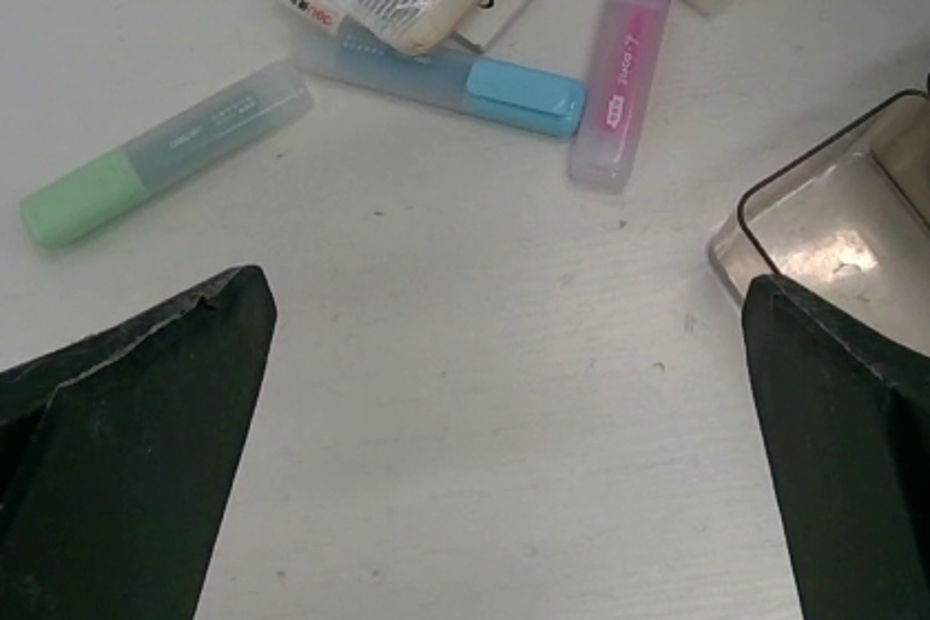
If the hand sits mid-frame, which side of it, left or right, has less room to spare because of the green highlighter near (x=269, y=98)?
left

If I crop a thin strip at a time from the left side, which of the green highlighter near (x=269, y=98) or the pink highlighter near (x=636, y=9) stays in the picture longer?
the pink highlighter

Pulling the pink highlighter near (x=636, y=9) to centre it in the picture: is the trailing edge its right or left side?
right

